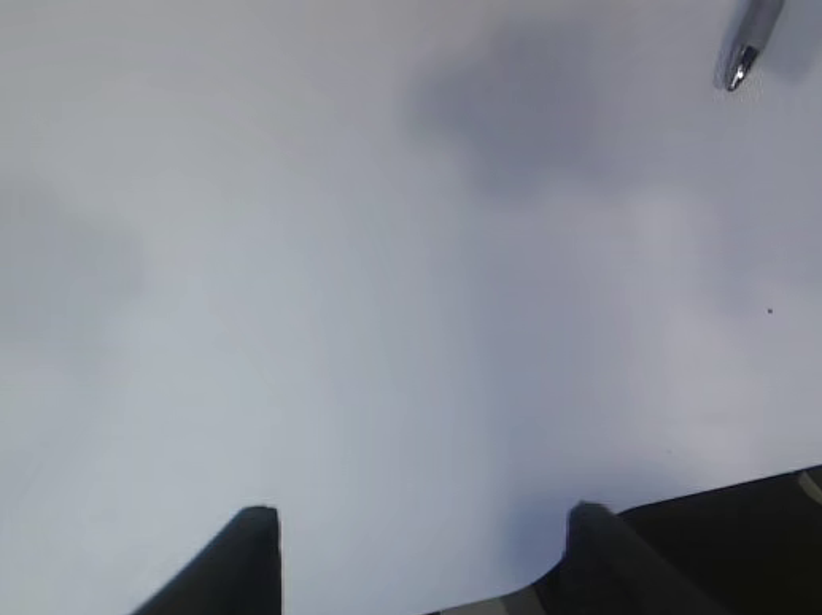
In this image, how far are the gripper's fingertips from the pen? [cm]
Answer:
28.2
